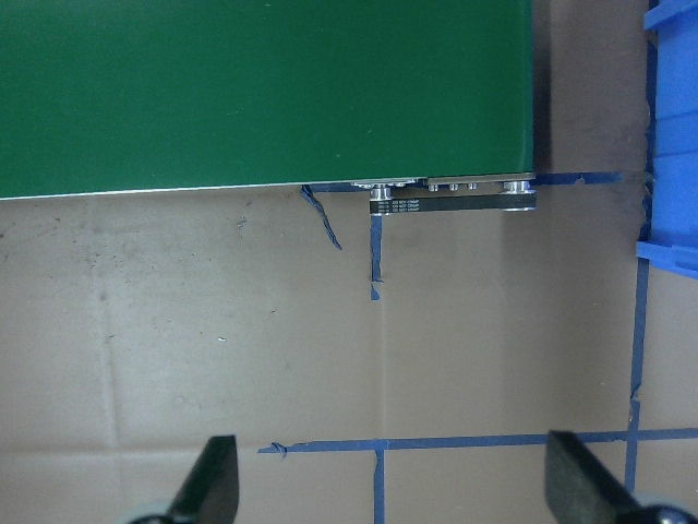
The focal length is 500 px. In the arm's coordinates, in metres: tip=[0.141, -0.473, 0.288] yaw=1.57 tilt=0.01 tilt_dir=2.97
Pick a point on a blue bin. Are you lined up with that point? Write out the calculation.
Blue bin: pixel (670, 250)
Where the gripper would land: (365, 301)
Offset right in the image ≈ 0.237 m
Offset up in the image ≈ 0.044 m
Image right, in the arm's axes = (cos(yaw), sin(yaw)) = (cos(1.57), sin(1.57)) = (0.001, 1.000)
Image up, in the arm's axes = (-sin(yaw), cos(yaw)) = (-1.000, 0.001)
Move = offset right · image right + offset up · image up = 0.237 · (0.001, 1.000) + 0.044 · (-1.000, 0.001) = (-0.044, 0.237) m
Target = tip + move = (0.141, -0.473) + (-0.044, 0.237) = (0.097, -0.236) m
Distance to move = √((-0.044)² + 0.237²) = 0.241 m
Lined up (within 0.02 m)? 0.241 ≥ 0.02, so no
